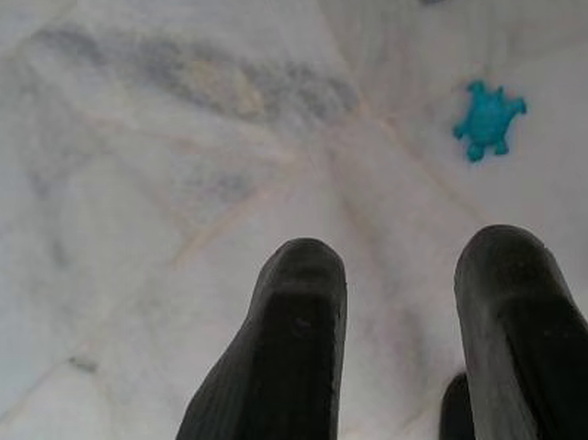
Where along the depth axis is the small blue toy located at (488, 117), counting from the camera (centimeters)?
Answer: The small blue toy located at (488, 117) sits about 65.8 cm away.
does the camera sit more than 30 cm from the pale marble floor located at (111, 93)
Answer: Yes.
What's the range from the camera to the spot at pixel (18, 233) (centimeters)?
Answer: The depth is 70.7 cm.
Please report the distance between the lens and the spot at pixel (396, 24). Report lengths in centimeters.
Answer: I'd say 69.4 cm.
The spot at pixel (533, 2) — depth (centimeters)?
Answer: It's roughly 68.5 cm from the lens.
